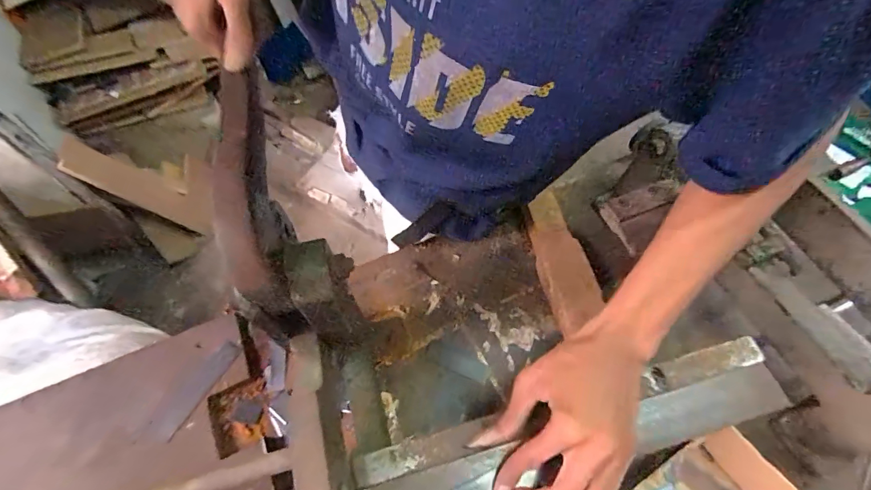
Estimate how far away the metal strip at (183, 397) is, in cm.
45.8
